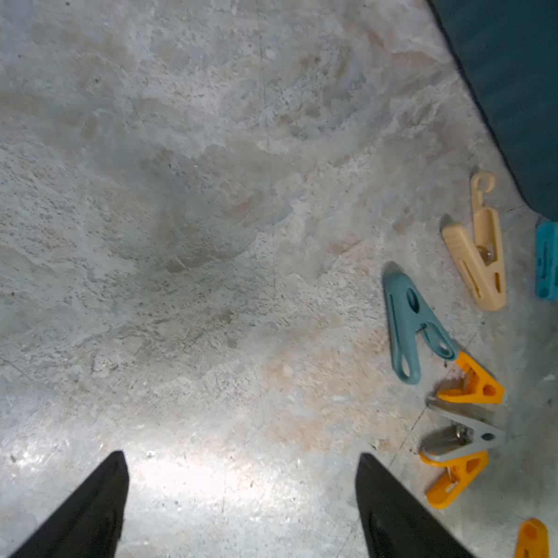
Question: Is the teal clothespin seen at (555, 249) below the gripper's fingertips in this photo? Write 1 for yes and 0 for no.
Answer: 0.

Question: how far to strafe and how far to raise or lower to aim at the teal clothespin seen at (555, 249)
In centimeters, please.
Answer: That's 20.6 centimeters to the right and 1.5 centimeters up.

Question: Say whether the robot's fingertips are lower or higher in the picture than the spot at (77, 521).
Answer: The robot's fingertips are higher in the picture.

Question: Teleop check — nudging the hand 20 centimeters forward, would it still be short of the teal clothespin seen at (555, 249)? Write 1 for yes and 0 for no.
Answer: 0

